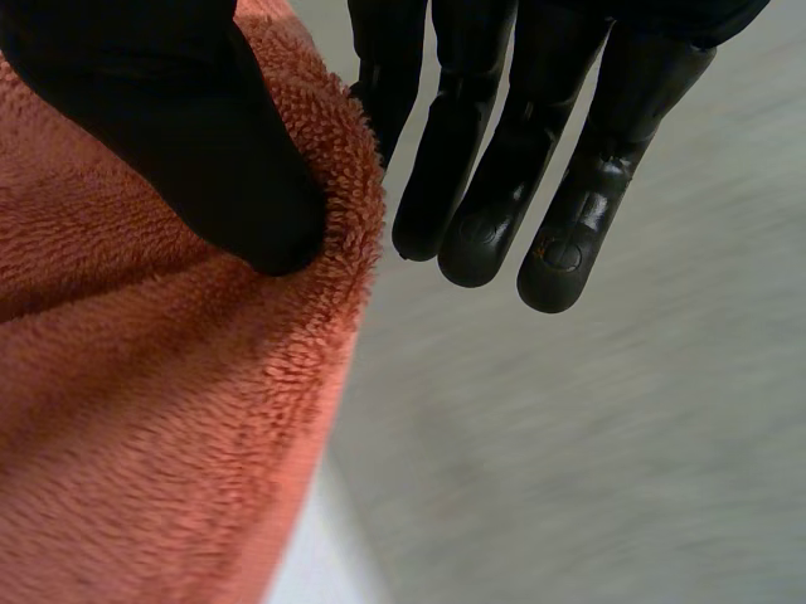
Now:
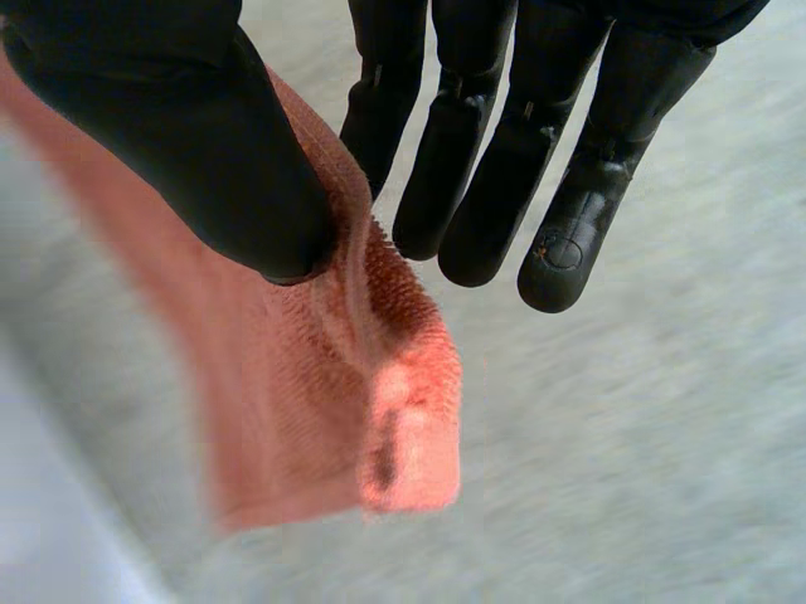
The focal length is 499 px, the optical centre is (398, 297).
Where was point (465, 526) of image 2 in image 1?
[677, 542]
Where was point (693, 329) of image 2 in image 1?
out of view
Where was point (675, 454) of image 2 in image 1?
out of view
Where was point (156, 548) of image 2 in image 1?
[362, 473]
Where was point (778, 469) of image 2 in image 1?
out of view
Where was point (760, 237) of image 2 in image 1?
out of view
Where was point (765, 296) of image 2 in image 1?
out of view
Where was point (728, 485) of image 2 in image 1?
out of view
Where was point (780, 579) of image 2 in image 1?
out of view
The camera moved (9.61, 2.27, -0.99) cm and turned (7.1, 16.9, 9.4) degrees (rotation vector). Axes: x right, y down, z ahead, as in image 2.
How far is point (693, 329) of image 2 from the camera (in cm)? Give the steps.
Match in image 1: out of view, so can't triangulate
Estimated depth ≈ 53.7 cm
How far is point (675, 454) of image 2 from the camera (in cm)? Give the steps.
Match in image 1: out of view, so can't triangulate
Estimated depth ≈ 52.7 cm
